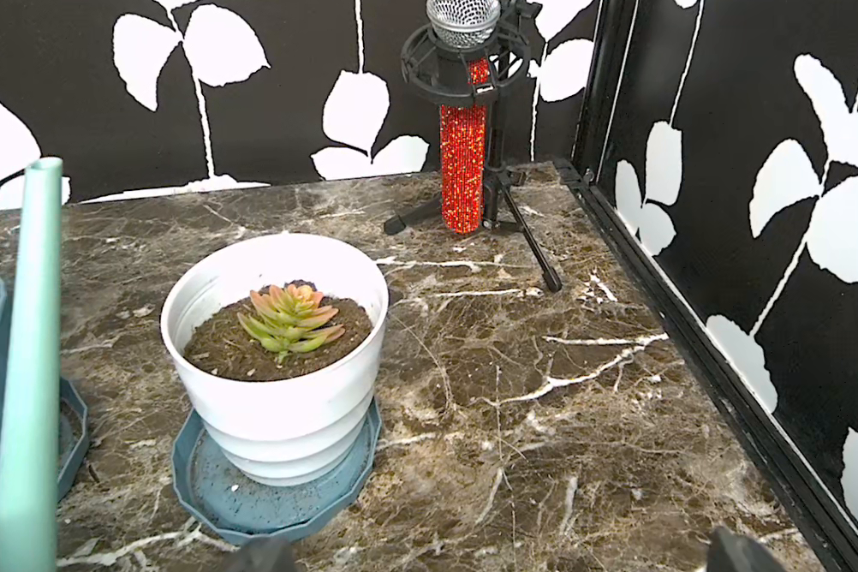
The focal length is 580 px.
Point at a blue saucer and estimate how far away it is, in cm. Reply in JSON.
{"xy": [246, 511], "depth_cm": 37.2}
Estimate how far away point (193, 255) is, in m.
0.555
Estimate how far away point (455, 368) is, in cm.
48.1
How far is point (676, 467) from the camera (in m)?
0.429
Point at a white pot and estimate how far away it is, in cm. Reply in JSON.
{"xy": [286, 426], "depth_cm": 32.8}
